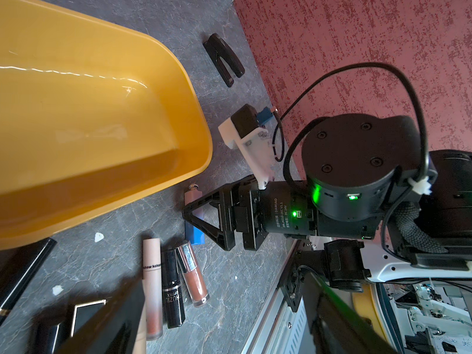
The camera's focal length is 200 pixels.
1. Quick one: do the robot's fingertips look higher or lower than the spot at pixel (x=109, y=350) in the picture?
higher
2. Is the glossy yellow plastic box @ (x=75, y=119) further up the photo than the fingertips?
yes
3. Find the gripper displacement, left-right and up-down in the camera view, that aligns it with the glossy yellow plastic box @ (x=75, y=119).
left: 0.157 metres, up: 0.042 metres
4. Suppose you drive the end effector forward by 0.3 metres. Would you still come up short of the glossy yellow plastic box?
no
